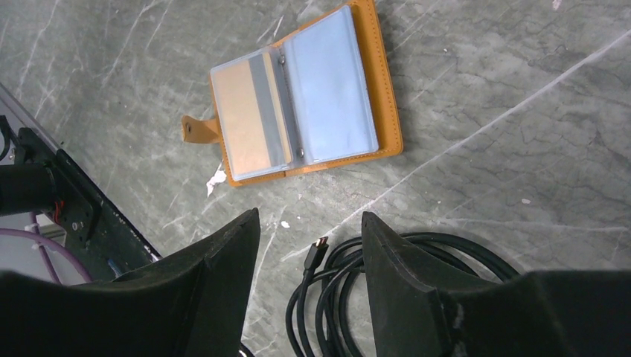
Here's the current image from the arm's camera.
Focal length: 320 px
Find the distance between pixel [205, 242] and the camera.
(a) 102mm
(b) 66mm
a
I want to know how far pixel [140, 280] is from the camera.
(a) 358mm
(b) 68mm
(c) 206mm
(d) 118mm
b
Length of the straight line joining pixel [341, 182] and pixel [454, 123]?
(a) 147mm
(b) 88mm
b
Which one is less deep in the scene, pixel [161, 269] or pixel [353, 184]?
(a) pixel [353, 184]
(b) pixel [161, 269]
b
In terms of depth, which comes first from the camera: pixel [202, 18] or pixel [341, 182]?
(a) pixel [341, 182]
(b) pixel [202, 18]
a
